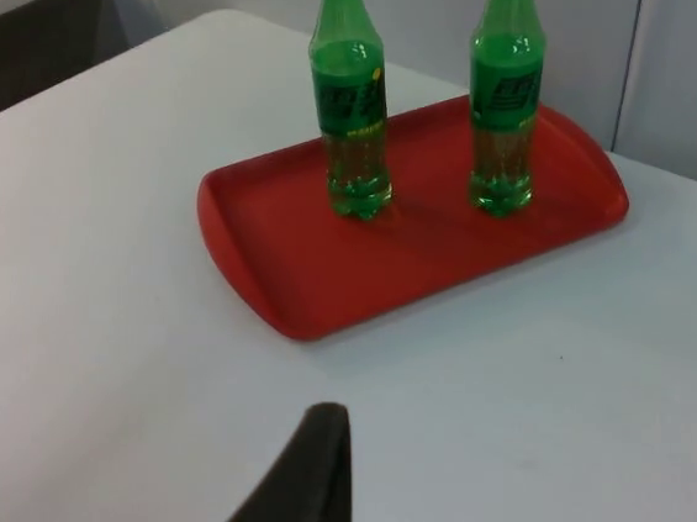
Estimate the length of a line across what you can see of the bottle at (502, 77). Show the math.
Actual span: about 5.6 cm
Edge pixels: (471, 77), (540, 78)
Span in pixels = sqrt((540 - 471)^2 + (78 - 77)^2) = 69 px
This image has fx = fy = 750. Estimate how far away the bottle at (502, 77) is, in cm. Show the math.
Distance = focal length * actual span / span in pixels = 750 * 5.6 / 69 = 60.9 cm
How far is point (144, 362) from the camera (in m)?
0.594
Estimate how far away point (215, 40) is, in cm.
102.3
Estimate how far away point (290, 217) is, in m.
0.717
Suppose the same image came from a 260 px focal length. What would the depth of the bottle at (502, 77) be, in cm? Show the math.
Distance = focal length * actual span / span in pixels = 260 * 5.6 / 69 = 21.1 cm
